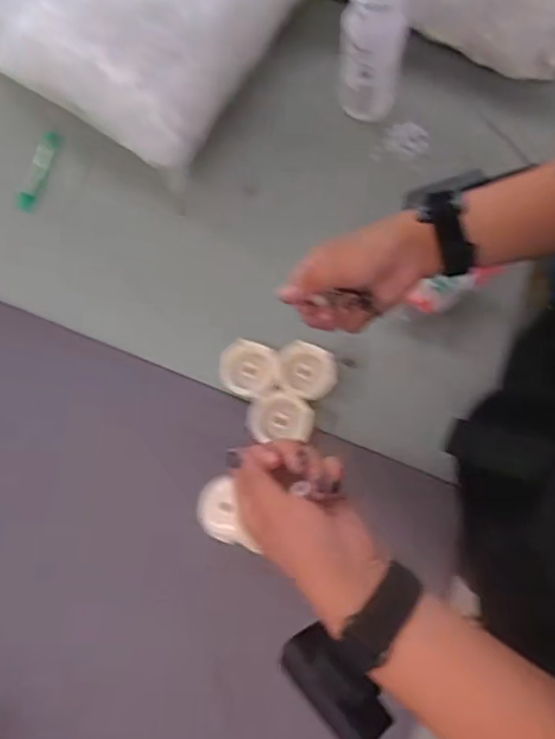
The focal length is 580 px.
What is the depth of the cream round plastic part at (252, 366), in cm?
62.8
